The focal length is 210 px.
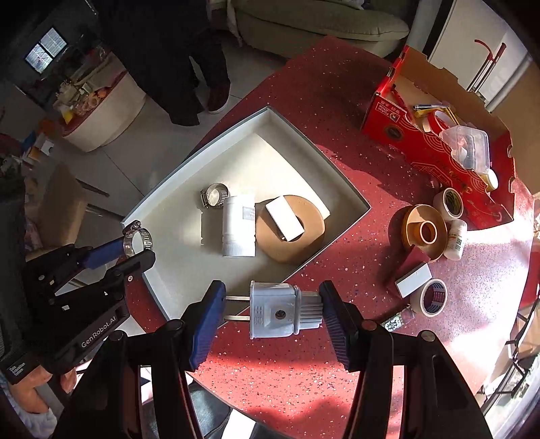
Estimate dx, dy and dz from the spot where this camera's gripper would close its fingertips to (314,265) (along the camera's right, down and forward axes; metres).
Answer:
(0.053, 0.007, 0.129)

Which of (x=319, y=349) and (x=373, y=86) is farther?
(x=373, y=86)

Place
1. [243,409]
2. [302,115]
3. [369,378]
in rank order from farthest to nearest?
[302,115]
[243,409]
[369,378]

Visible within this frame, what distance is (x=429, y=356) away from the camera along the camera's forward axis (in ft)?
0.154

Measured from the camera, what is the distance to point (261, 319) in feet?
0.328

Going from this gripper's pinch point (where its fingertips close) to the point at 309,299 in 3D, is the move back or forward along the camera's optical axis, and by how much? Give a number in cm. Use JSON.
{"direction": "back", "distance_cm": 2.6}

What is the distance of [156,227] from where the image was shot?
0.287 m

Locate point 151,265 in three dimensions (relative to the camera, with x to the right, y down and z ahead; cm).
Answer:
(-11.1, 3.2, 16.8)

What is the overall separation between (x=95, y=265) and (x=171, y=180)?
0.171 meters

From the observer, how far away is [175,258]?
0.274 m

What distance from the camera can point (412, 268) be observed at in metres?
0.221

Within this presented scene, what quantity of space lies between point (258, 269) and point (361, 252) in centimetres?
13.6

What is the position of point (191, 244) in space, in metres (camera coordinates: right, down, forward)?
(-0.111, 0.019, 0.275)

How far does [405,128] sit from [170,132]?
1.169 metres

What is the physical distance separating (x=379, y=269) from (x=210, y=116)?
3.623 feet

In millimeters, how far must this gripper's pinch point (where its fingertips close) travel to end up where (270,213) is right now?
126

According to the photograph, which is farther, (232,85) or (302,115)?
(232,85)

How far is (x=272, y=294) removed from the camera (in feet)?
0.332

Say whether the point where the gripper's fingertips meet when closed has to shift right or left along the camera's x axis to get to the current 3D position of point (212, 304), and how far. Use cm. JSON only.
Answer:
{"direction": "left", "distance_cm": 2.8}

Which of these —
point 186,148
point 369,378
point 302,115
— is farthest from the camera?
point 186,148

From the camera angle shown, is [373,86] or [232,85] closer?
[373,86]

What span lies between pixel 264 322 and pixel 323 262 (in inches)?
6.79

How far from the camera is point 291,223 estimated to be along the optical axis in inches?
9.46

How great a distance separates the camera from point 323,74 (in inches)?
12.58

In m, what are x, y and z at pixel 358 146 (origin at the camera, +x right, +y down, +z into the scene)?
(0.134, -0.130, 0.283)

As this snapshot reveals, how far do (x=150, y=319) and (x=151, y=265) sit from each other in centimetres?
16.7

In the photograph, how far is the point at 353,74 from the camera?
314 millimetres
